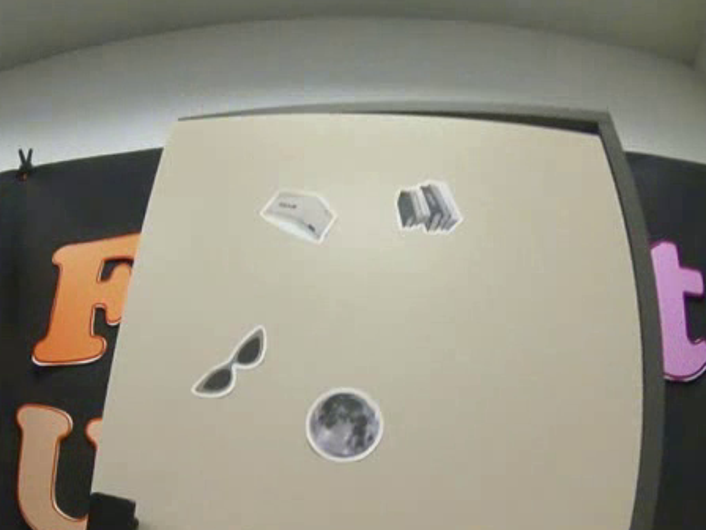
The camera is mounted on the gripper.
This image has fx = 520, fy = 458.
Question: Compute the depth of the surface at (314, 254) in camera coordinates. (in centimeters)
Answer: 40.6 cm from the camera.

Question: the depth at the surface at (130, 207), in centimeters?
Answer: 106.7 cm or so.

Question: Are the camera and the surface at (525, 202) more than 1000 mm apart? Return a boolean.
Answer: False

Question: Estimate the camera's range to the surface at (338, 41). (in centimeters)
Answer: Depth: 203.6 cm.

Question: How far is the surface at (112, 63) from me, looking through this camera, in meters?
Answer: 1.920 m from the camera.

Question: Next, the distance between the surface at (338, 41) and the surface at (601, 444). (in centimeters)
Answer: I'd say 213.9 cm.

